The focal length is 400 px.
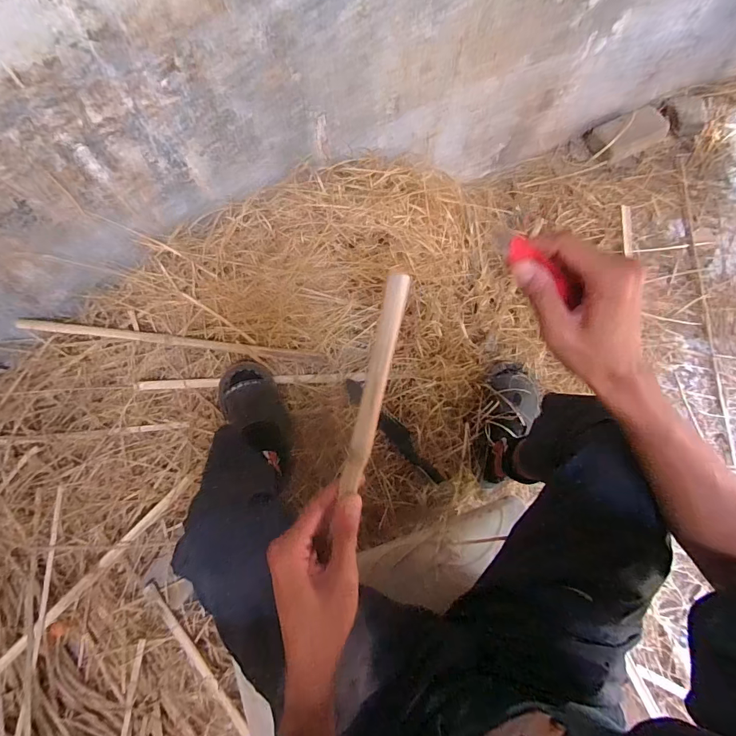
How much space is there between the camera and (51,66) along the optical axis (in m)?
0.548

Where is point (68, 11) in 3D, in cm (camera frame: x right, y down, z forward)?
(-38.1, -45.5, 50.9)

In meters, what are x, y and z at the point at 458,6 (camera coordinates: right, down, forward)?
(0.161, -0.643, 0.710)

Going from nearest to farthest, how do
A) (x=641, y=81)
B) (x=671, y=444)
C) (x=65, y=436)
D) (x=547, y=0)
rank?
(x=671, y=444) → (x=547, y=0) → (x=65, y=436) → (x=641, y=81)

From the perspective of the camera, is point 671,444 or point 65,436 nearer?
point 671,444

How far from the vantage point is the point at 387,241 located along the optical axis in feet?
2.915

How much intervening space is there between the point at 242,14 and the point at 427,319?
609 millimetres

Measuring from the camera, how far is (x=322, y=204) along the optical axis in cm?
85.3

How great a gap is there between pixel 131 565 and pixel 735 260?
1660mm

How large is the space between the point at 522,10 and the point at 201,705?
147.2cm

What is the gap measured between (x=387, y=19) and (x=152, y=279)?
0.680m

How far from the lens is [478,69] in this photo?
0.839m

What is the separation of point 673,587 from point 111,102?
138.5cm

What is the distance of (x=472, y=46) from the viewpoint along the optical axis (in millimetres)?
788

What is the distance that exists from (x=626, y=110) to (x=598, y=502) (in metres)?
1.225

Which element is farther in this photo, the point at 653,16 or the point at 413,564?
the point at 653,16

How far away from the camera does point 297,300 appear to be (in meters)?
0.890

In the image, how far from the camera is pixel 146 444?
0.885m

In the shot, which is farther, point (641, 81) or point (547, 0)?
point (641, 81)

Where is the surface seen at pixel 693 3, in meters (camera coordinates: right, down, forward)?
(0.757, -0.846, 0.927)

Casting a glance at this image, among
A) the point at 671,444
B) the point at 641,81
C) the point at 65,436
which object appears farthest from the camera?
the point at 641,81

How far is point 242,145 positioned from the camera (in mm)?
782

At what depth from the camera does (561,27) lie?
837 mm
